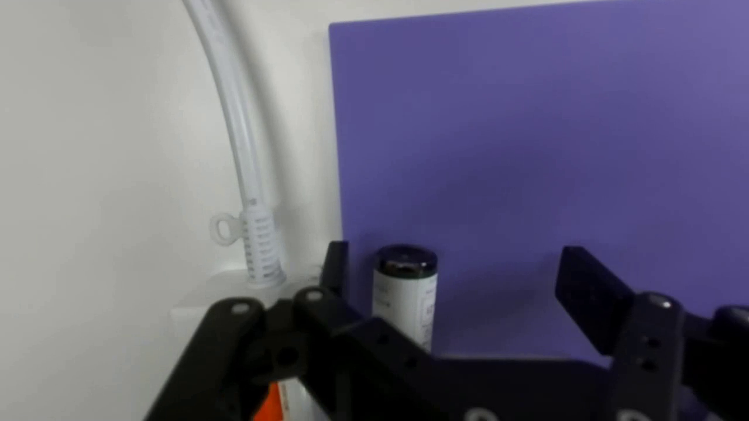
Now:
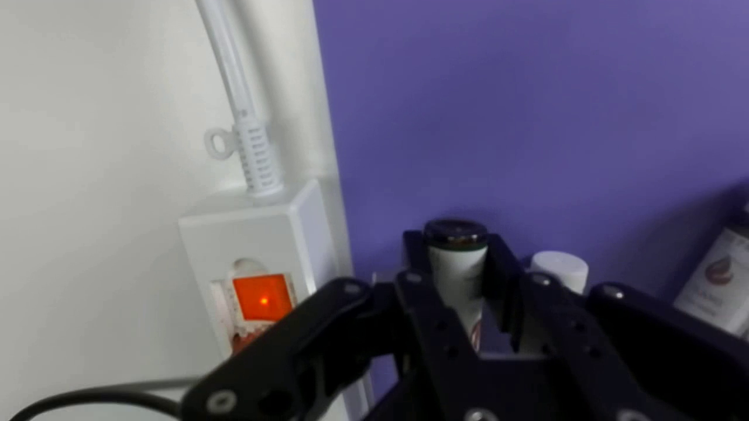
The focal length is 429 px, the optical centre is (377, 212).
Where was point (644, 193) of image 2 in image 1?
hidden
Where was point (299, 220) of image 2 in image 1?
hidden
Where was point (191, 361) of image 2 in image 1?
out of view
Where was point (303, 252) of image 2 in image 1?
hidden
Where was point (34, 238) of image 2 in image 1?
[22, 305]
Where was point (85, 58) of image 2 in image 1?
[103, 132]
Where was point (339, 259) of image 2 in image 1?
hidden
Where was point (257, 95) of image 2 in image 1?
[269, 180]
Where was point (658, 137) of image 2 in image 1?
[680, 255]
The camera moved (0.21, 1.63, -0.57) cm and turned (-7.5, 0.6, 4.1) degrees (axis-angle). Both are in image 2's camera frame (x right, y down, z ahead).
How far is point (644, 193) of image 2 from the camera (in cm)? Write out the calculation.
In image 1: hidden, so can't triangulate
Depth ≈ 17.7 cm
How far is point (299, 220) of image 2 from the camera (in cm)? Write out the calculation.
In image 1: hidden, so can't triangulate
Depth ≈ 15.5 cm
